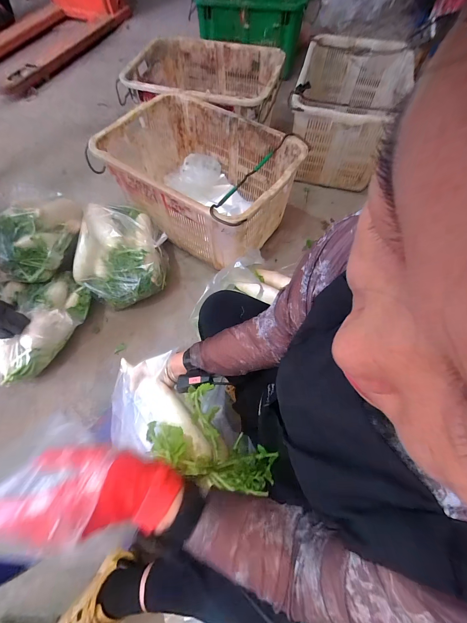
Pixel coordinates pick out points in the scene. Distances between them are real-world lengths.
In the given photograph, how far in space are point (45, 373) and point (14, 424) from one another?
0.172m

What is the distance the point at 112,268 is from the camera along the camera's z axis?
89.2 cm

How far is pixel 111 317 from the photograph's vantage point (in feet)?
3.362

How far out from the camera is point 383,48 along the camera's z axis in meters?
1.151

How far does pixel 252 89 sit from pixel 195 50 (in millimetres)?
320

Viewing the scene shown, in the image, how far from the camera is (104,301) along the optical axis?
3.261 feet

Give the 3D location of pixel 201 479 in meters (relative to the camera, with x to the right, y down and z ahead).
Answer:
(-0.053, 0.281, 0.438)

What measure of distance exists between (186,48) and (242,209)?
75.9 centimetres

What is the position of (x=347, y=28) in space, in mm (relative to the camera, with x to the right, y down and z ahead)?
(723, -1795, 1660)

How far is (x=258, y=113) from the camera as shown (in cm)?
104.6

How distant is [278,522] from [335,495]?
88 millimetres

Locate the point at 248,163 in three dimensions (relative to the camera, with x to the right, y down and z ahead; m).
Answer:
(0.065, -0.621, 1.100)

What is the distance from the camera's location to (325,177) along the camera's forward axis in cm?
124.6

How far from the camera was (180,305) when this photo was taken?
3.463 feet

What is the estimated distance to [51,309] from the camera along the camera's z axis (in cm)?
83.8

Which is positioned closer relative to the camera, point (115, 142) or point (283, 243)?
point (115, 142)

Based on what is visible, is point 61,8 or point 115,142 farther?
point 61,8

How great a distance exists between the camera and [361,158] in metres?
1.041

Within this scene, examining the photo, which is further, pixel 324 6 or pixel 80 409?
pixel 324 6

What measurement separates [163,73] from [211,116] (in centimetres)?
54.2

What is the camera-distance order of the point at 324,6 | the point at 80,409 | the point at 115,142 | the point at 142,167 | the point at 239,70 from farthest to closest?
the point at 324,6, the point at 239,70, the point at 142,167, the point at 115,142, the point at 80,409

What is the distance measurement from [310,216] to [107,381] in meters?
1.088

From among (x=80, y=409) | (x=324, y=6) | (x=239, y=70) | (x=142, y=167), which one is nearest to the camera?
(x=80, y=409)
